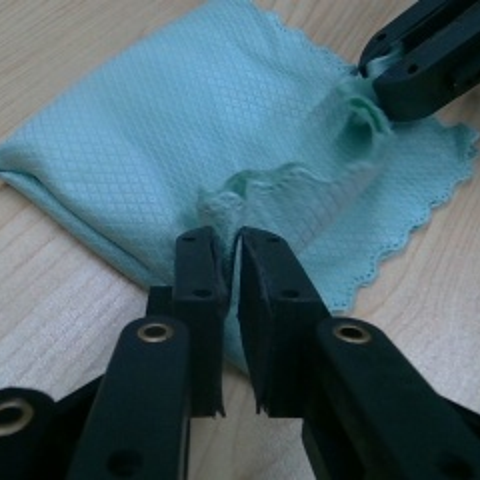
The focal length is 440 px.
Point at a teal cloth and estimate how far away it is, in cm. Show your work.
Pixel: (223, 131)
Edge pixels: (86, 78), (388, 255)
Size in pixels = √((388 - 86)² + (255 - 78)²) = 350 px
Actual size ≈ 11.7 cm
Distance = focal length × actual size / size in pixels = 440 × 11.7 / 350 = 14.7 cm
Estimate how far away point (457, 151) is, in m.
0.155
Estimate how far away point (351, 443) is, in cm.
6.1
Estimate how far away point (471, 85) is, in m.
0.130
